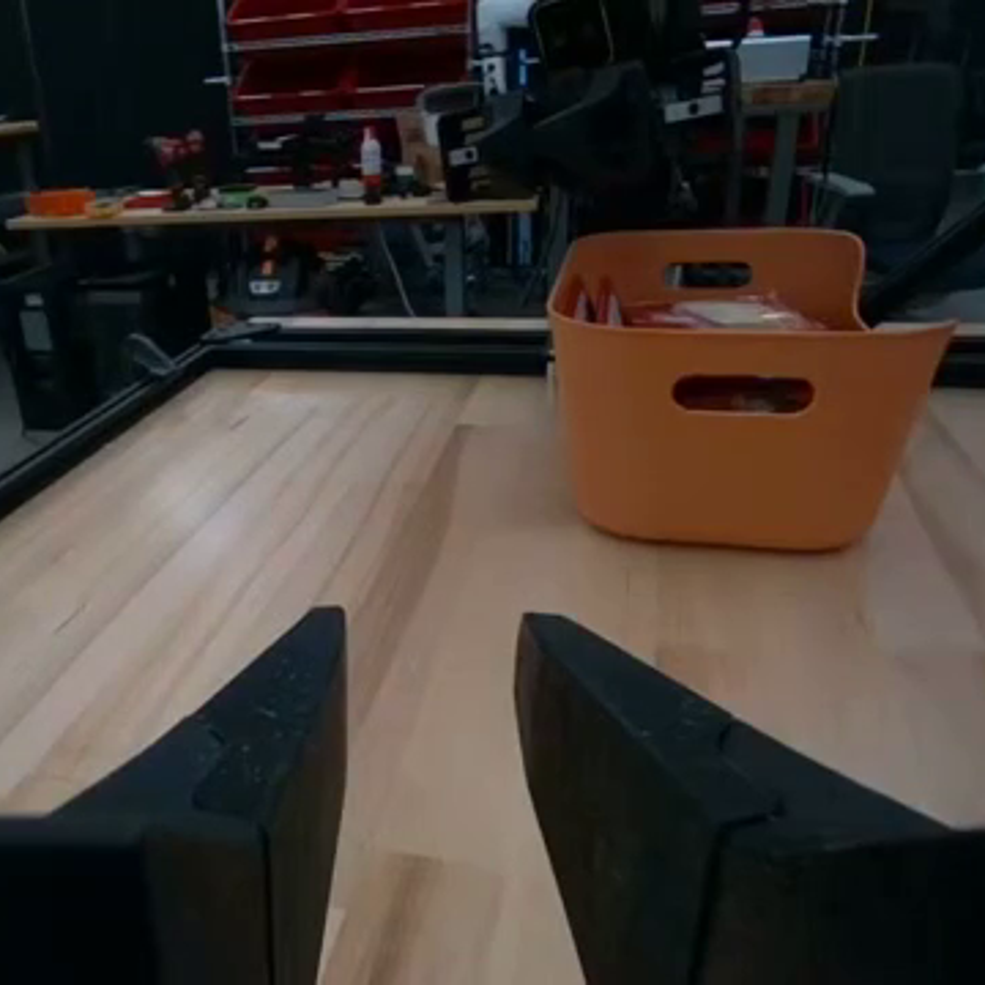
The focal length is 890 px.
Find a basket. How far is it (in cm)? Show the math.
Pixel: (690, 477)
Edge pixels: (559, 389), (926, 389)
Size in the image = 926 − 559 = 367 px
Physical size ≈ 16.6 cm
Distance = focal length × physical size / size in the image = 890 × 16.6 / 367 = 40.3 cm
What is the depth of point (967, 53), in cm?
383.4
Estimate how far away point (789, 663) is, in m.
0.357
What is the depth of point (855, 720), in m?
0.320
